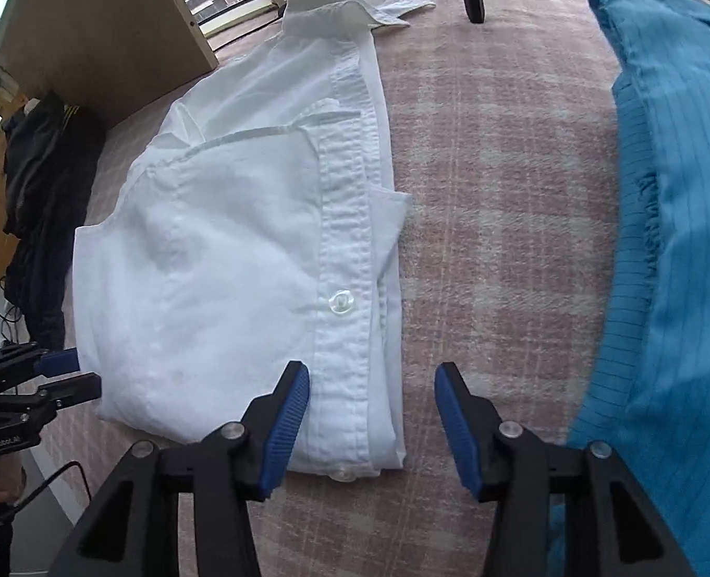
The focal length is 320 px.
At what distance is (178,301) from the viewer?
0.531 ft

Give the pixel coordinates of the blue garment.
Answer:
(698, 261)

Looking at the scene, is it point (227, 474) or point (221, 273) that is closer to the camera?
point (227, 474)

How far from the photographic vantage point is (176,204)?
18.3 cm

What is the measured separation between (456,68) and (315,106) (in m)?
0.099

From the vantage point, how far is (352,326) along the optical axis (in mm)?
134

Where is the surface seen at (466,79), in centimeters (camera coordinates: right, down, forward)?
(6.9, -13.2, 16.3)

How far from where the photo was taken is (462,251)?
13.7cm

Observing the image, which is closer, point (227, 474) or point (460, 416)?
point (227, 474)

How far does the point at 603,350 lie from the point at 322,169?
6.36 inches

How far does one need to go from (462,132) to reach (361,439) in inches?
6.25

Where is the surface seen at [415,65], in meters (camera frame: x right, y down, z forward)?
(0.040, -0.154, 0.180)

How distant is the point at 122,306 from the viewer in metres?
0.164

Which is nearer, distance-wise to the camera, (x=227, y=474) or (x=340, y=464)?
(x=227, y=474)

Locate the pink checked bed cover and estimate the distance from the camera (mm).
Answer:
(500,172), 140 mm

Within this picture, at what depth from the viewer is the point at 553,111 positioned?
0.456 feet

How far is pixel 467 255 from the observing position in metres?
0.136

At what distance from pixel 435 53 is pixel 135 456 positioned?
26.7 cm

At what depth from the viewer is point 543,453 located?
6.3 cm
